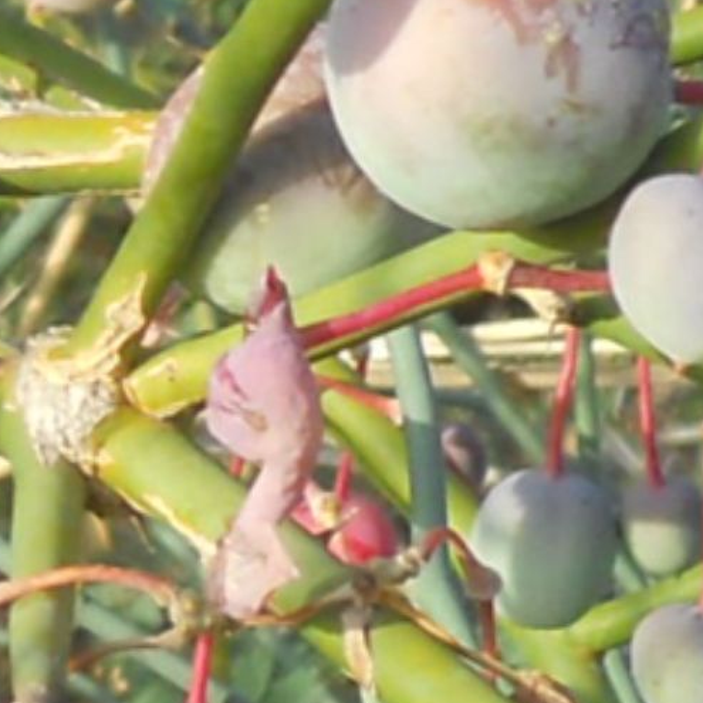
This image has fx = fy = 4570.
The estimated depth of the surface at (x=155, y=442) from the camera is 212 mm.
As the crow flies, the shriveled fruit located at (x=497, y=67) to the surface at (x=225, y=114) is 12 mm.
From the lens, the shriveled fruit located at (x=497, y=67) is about 200 mm away.
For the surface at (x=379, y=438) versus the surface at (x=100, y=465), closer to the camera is the surface at (x=100, y=465).
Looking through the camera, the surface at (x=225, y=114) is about 201 mm away.
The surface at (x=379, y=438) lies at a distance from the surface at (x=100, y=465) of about 48 mm.
